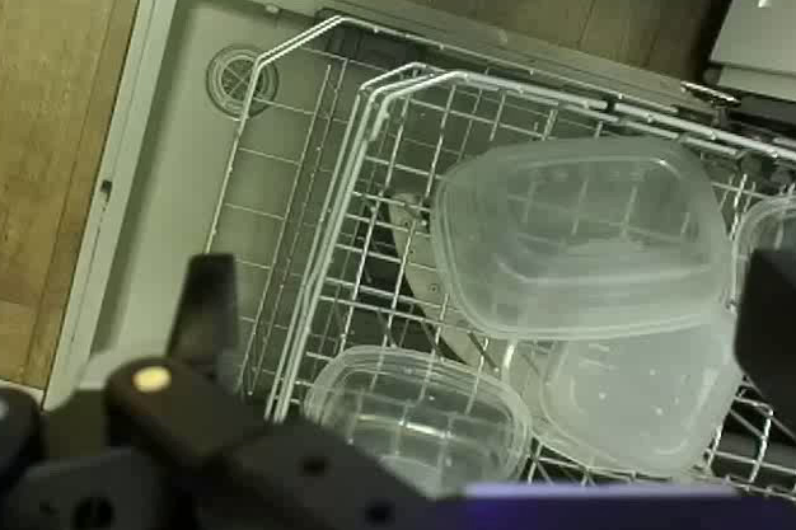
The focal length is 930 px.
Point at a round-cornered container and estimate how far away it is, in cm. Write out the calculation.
Position in the image: (412, 407)
Endpoints: (334, 359), (516, 468)
Apparent size = sqrt((516 - 334)^2 + (468 - 359)^2) = 212 px
Actual size ≈ 16.1 cm
Distance = focal length * actual size / apparent size = 930 * 16.1 / 212 = 70.6 cm
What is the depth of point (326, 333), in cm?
80.1
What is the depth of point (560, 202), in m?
0.690
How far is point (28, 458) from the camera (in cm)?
10.4
